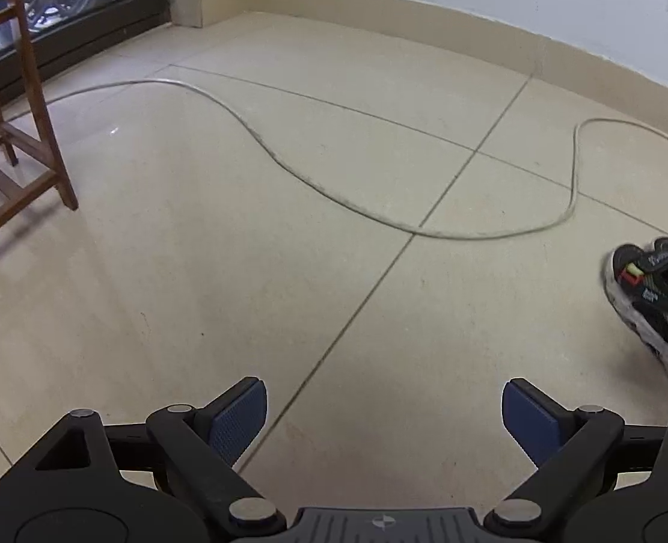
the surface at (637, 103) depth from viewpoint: 70.3 cm
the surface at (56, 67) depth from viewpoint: 78.3 cm
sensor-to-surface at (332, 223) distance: 46.6 cm
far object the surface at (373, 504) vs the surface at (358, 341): The surface at (358, 341)
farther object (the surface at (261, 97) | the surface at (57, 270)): The surface at (261, 97)
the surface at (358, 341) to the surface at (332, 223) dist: 14.8 cm
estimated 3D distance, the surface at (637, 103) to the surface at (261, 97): 71.5 cm
